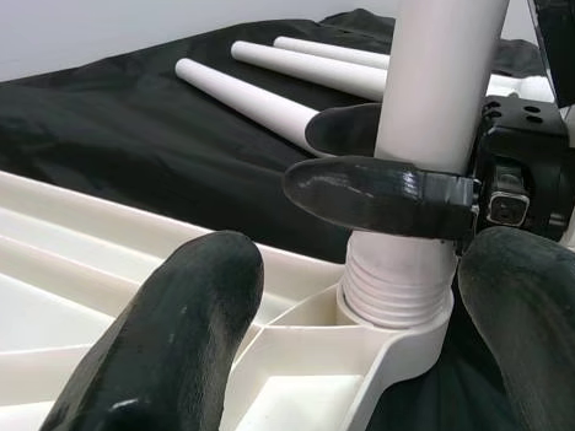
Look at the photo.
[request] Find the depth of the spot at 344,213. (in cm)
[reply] 18 centimetres
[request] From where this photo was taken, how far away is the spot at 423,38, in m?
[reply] 0.16 metres
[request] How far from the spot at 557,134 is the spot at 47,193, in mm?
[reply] 285 millimetres
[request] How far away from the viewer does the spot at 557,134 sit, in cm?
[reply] 16 centimetres
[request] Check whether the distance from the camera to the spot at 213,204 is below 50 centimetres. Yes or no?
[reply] Yes
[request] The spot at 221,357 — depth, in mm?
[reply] 79 millimetres
